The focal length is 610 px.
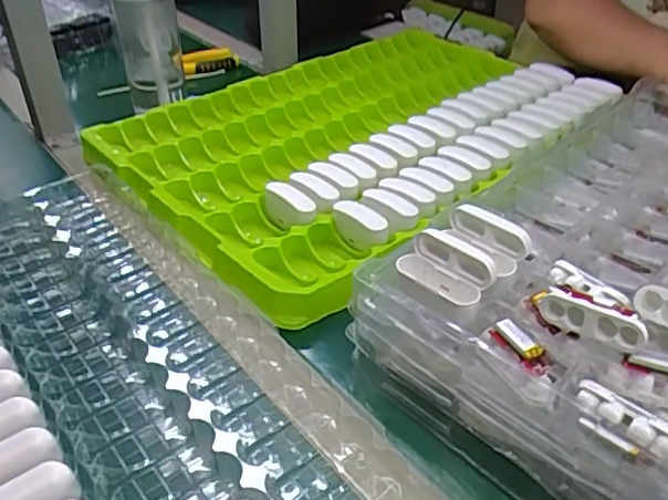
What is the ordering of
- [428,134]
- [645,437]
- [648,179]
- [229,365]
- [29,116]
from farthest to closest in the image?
[29,116], [428,134], [648,179], [229,365], [645,437]

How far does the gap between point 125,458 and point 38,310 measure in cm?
17.6

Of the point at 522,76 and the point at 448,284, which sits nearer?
the point at 448,284

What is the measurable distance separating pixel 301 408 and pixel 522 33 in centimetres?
83.9

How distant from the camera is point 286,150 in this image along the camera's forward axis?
724 mm

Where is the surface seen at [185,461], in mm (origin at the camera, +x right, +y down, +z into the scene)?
(-95, 135, 392)

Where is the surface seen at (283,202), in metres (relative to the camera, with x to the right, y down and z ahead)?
(-0.049, -0.045, 0.594)

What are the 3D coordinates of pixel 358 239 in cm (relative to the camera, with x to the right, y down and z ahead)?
(2.3, -1.0, 56.7)

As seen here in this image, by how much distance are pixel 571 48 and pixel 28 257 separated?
719 millimetres

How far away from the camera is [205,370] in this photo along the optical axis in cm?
45.2

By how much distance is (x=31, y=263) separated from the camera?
55.8cm

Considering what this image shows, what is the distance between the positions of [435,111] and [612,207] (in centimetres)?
26.2

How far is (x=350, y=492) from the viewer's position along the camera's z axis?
0.374 metres

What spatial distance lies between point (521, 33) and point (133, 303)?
81.0 cm

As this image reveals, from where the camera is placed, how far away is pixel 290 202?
23.16 inches

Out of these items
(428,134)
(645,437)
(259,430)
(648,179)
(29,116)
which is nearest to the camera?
(645,437)

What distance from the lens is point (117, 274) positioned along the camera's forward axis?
548mm

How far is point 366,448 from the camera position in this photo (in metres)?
0.391

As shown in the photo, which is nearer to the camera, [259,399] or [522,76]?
[259,399]

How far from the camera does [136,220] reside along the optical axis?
591mm

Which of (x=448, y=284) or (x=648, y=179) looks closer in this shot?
(x=448, y=284)

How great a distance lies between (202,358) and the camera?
46.2 centimetres

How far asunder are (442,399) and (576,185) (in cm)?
27.1
